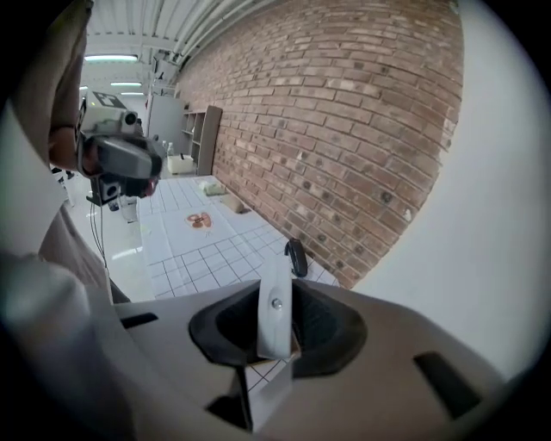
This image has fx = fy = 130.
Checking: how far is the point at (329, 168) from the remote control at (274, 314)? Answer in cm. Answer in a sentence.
The distance of the point at (329, 168) from the remote control at (274, 314) is about 55.4 centimetres.
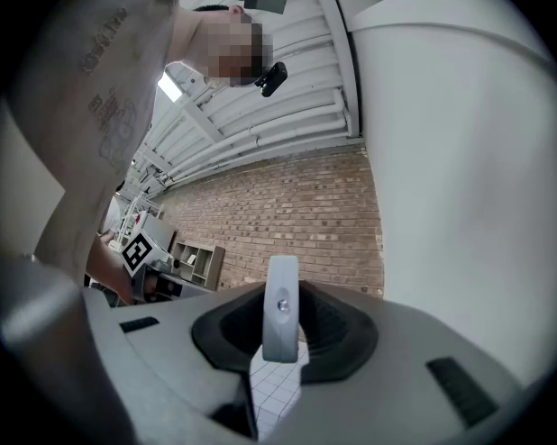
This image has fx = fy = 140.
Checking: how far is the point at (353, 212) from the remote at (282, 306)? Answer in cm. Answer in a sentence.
The distance of the point at (353, 212) from the remote at (282, 306) is about 107.8 centimetres.
